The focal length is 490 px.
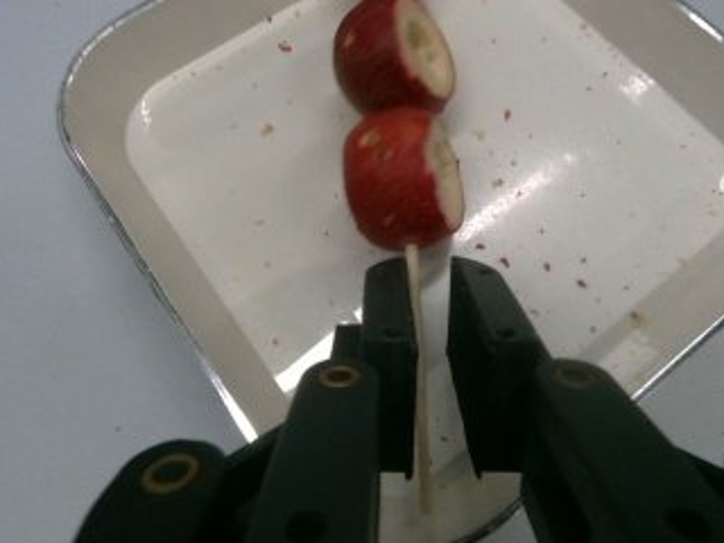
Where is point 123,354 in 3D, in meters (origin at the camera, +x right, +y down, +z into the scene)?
(-0.058, 0.020, 0.121)

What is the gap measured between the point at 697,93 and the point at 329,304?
11.6cm

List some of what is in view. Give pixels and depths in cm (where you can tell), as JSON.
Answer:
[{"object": "tray", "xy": [170, 297], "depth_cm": 10.8}, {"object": "skewer", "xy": [419, 349]}]

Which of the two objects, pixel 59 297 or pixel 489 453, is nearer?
pixel 489 453

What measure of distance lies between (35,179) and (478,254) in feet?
0.400

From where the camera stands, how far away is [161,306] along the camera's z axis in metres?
0.125

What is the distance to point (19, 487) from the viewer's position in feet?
0.369

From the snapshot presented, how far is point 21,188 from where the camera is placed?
0.137 metres

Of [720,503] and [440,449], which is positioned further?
[440,449]

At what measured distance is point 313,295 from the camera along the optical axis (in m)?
0.121

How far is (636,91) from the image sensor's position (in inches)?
5.42

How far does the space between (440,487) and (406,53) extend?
9.9 centimetres

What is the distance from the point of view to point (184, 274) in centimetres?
12.1

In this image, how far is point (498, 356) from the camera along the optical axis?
2.83 inches

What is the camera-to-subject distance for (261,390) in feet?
0.366

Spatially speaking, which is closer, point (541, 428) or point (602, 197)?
point (541, 428)

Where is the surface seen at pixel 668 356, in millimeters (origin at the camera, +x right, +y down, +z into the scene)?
(66, 18, 103)

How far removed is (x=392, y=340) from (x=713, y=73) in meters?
0.121
